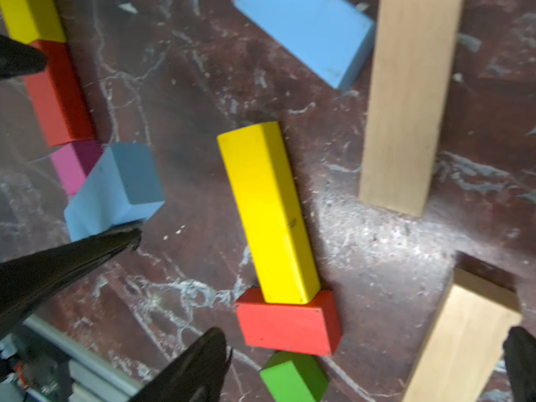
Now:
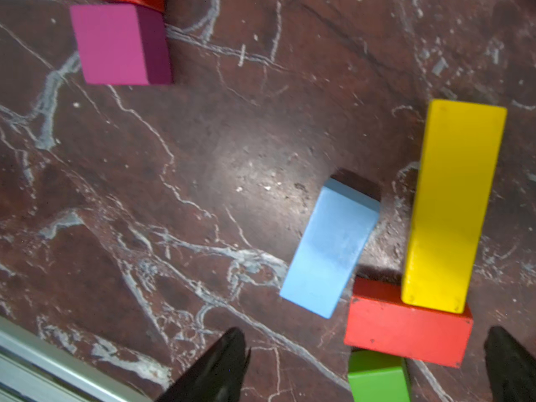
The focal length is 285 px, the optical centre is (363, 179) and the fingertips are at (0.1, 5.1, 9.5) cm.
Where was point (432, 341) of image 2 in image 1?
[299, 333]
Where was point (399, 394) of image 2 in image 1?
[300, 386]
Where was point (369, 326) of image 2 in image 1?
[254, 326]
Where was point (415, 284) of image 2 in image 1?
[266, 285]
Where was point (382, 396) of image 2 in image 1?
[290, 390]
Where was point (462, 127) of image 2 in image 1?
[241, 149]
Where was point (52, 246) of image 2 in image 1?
[100, 301]
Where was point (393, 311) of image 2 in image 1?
[263, 311]
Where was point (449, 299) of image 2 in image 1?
[293, 293]
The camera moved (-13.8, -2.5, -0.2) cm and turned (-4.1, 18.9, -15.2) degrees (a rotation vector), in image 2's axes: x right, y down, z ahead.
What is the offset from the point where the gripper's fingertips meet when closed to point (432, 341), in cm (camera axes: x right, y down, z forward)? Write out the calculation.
Match in image 1: (299, 333)
Lens distortion: small
Without the rotation = (299, 333) rotated by (4.1, -18.9, 15.2) degrees = (150, 293)
Shift in x = 150 − 432 = -282 px
Pixels from centre = 150 − 363 = -213 px
Depth = (focal length × move right − pixels from centre × move ahead) ÷ shift = (285 × (-13.8) − (-213) × (-0.2)) ÷ (-282) = (-3933 − 42.6) ÷ (-282) = -3975.6 ÷ (-282) = 14.1 cm
Right of the camera ≈ 3.4 cm
Down from the camera ≈ 7.5 cm
From the fingertips = (right, down, depth) − fingertips = (3.4, 7.5, 14.1) − (0.1, 5.1, 9.5) = (3.3, 2.4, 4.6) cm
Would closing now pinch that exact spot? no
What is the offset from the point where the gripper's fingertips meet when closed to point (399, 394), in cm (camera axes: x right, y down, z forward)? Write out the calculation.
Match in image 1: (300, 386)
Lens distortion: small
Without the rotation = (300, 386) rotated by (4.1, -18.9, 15.2) degrees = (137, 349)
Shift in x = 137 − 399 = -262 px
Pixels from centre = 137 − 363 = -226 px
Depth = (focal length × move right − pixels from centre × move ahead) ÷ shift = (285 × (-13.8) − (-226) × (-0.2)) ÷ (-262) = (-3933 − 45.2) ÷ (-262) = -3978.2 ÷ (-262) = 15.2 cm
Right of the camera ≈ 1.9 cm
Down from the camera ≈ 10.7 cm
From the fingertips = (right, down, depth) − fingertips = (1.9, 10.7, 15.2) − (0.1, 5.1, 9.5) = (1.8, 5.6, 5.7) cm
Would closing now pinch that exact spot? no
